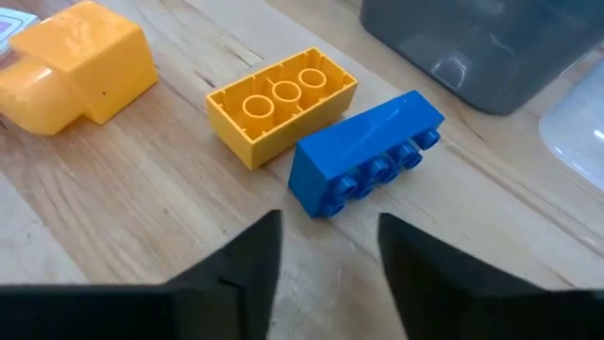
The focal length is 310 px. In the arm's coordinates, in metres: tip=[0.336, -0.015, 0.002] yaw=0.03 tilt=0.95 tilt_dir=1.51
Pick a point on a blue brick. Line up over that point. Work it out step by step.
Blue brick: pixel (363, 151)
Where the gripper would land: (323, 244)
Offset right in the image ≈ 0.011 m
Offset up in the image ≈ 0.025 m
Image right, in the arm's axes = (cos(yaw), sin(yaw)) = (cos(0.03), sin(0.03)) = (1.000, 0.030)
Image up, in the arm's axes = (-sin(yaw), cos(yaw)) = (-0.030, 1.000)
Move = offset right * image right + offset up * image up = 0.011 * (1.000, 0.030) + 0.025 * (-0.030, 1.000) = (0.010, 0.025) m
Target = tip + move = (0.336, -0.015) + (0.010, 0.025) = (0.346, 0.010) m
Distance to move = sqrt(0.010^2 + 0.025^2) = 0.027 m
Already lined up (within 0.02 m)? 0.027 >= 0.02, so no
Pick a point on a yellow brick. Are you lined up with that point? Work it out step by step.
Yellow brick: pixel (281, 102)
Where the gripper would land: (323, 244)
Offset right in the image ≈ -0.020 m
Offset up in the image ≈ 0.056 m
Image right, in the arm's axes = (cos(yaw), sin(yaw)) = (cos(0.03), sin(0.03)) = (1.000, 0.030)
Image up, in the arm's axes = (-sin(yaw), cos(yaw)) = (-0.030, 1.000)
Move = offset right * image right + offset up * image up = -0.020 * (1.000, 0.030) + 0.056 * (-0.030, 1.000) = (-0.022, 0.055) m
Target = tip + move = (0.336, -0.015) + (-0.022, 0.055) = (0.314, 0.040) m
Distance to move = sqrt((-0.022)^2 + 0.055^2) = 0.059 m
Lined up (within 0.02 m)? 0.059 >= 0.02, so no
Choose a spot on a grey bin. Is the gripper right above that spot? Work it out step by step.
Grey bin: pixel (491, 42)
Where the gripper would land: (323, 244)
Offset right in the image ≈ 0.083 m
Offset up in the image ≈ 0.096 m
Image right, in the arm's axes = (cos(yaw), sin(yaw)) = (cos(0.03), sin(0.03)) = (1.000, 0.030)
Image up, in the arm's axes = (-sin(yaw), cos(yaw)) = (-0.030, 1.000)
Move = offset right * image right + offset up * image up = 0.083 * (1.000, 0.030) + 0.096 * (-0.030, 1.000) = (0.080, 0.098) m
Target = tip + move = (0.336, -0.015) + (0.080, 0.098) = (0.416, 0.083) m
Distance to move = sqrt(0.080^2 + 0.098^2) = 0.127 m
Lined up (within 0.02 m)? 0.127 >= 0.02, so no
